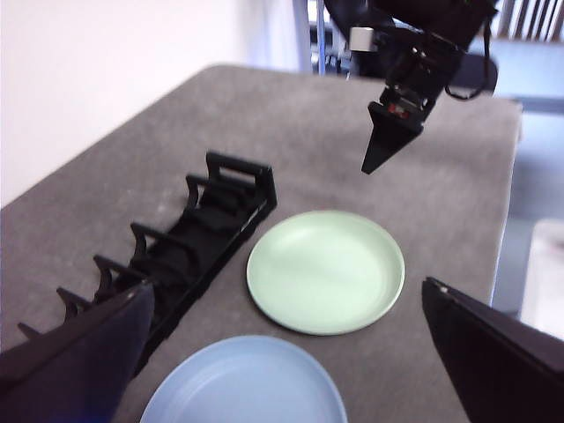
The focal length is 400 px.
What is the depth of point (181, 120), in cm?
88.1
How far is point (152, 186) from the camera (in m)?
0.714
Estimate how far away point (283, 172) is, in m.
0.705
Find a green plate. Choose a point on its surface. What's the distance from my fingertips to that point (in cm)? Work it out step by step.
Where the fingertips would meet: at (288, 293), depth: about 13.3 cm
Green plate: at (326, 270), depth: about 53.3 cm
Forward = object depth - fingertip depth = 53.3 - 13.3 = 40.0 cm
Right of the fingertips: about 5.1 cm
Down from the fingertips: about 5.2 cm
Total distance = sqrt(forward^2 + right^2 + down^2) = sqrt(40.0^2 + 5.1^2 + 5.2^2) = 40.7 cm
